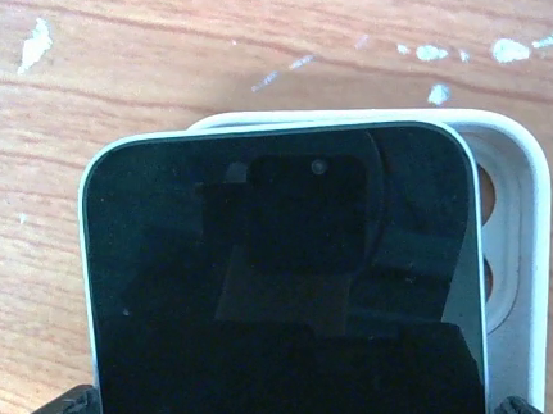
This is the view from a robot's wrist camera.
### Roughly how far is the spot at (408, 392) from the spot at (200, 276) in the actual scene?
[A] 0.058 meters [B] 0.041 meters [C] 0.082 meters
B

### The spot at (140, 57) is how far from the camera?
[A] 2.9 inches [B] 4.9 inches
B

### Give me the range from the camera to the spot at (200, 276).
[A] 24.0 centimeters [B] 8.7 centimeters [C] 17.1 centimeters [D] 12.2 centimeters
B

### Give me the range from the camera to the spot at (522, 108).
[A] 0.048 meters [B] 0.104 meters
B

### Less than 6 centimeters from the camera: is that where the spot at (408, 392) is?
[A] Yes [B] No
B

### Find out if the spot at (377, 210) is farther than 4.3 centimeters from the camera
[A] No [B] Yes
B

